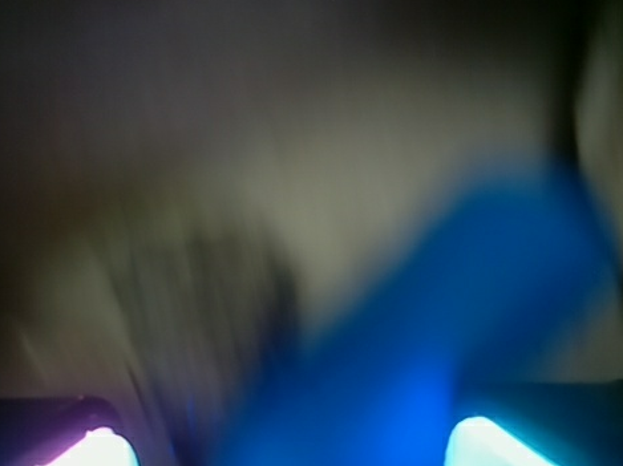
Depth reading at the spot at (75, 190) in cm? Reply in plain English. 9.7 centimetres from the camera.
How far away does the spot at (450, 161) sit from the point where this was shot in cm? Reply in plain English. The depth is 10.2 centimetres.
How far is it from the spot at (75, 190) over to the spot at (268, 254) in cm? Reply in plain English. Around 4.7 centimetres.
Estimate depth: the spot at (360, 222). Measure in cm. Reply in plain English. About 9.9 centimetres from the camera.
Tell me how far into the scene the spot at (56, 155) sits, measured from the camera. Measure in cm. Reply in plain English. Close to 9.8 centimetres.
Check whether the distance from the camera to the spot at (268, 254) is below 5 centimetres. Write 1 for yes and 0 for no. 0
